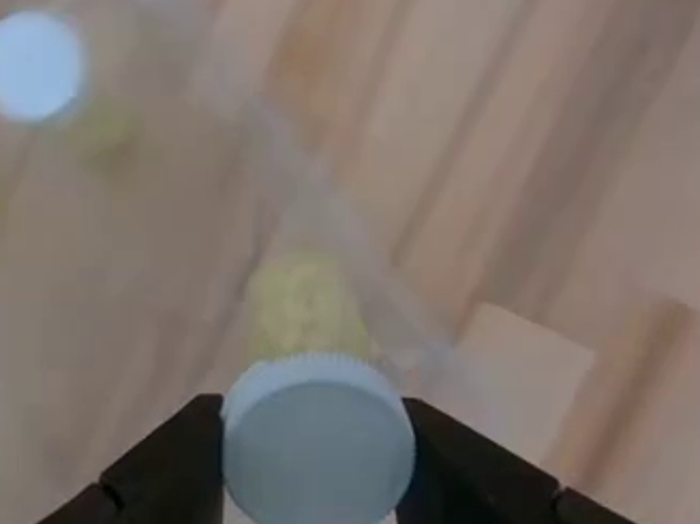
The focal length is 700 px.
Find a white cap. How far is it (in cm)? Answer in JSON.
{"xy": [317, 420], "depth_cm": 9.1}
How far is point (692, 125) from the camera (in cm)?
22.1
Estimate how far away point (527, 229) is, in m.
0.22
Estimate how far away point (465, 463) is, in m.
0.08
